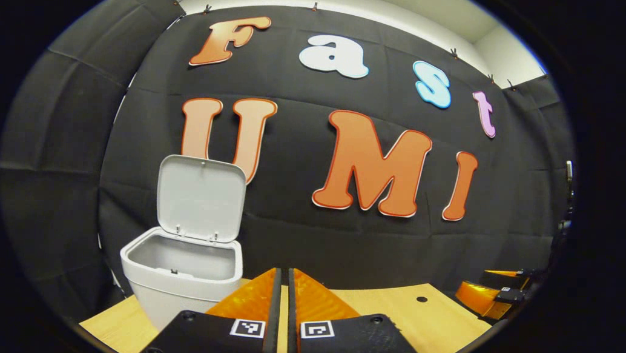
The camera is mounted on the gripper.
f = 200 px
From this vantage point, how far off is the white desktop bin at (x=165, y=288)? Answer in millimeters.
186 millimetres
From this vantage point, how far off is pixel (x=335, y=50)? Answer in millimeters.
558 millimetres
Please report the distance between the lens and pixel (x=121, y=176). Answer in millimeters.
432 millimetres
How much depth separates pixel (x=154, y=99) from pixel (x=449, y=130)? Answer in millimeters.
116 millimetres
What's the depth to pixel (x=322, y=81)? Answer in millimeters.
554 millimetres
